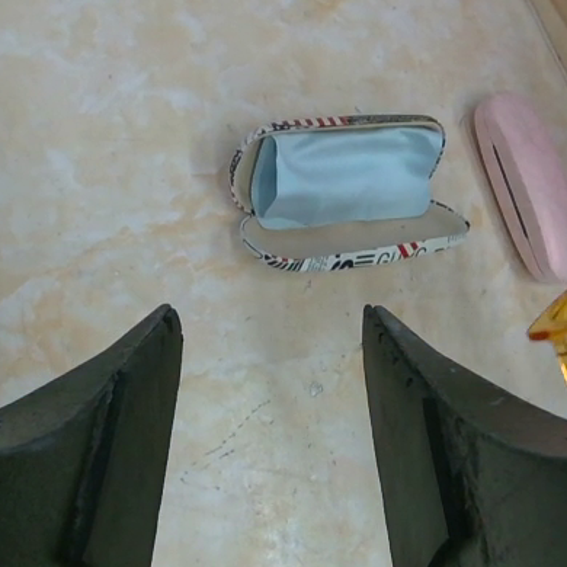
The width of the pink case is 5.4 centimeters.
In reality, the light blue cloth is 6.0 centimeters wide.
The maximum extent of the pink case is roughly 15.3 centimeters.
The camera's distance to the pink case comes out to 43.0 centimeters.
